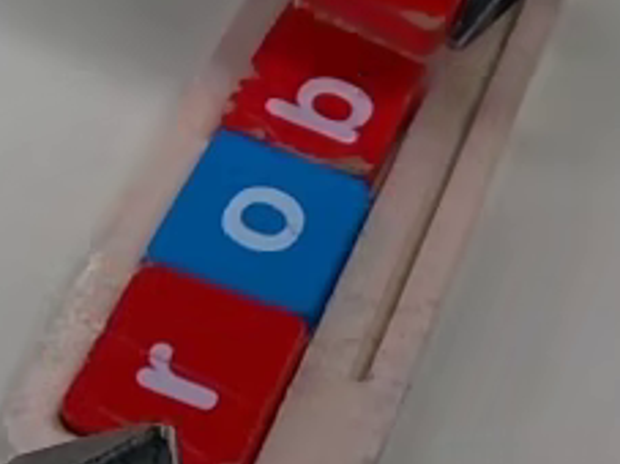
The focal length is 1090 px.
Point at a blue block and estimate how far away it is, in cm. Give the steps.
Position in the image: (260, 225)
Edge pixels: (181, 192), (347, 255)
Span in the image = √((347 − 181)² + (255 − 192)²) = 178 px
Actual span ≈ 3.2 cm
Depth = focal length × actual span / span in the image = 1090 × 3.2 / 178 = 19.6 cm
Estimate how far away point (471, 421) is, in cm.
19.0
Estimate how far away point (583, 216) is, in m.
0.212
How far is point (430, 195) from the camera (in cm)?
20.6
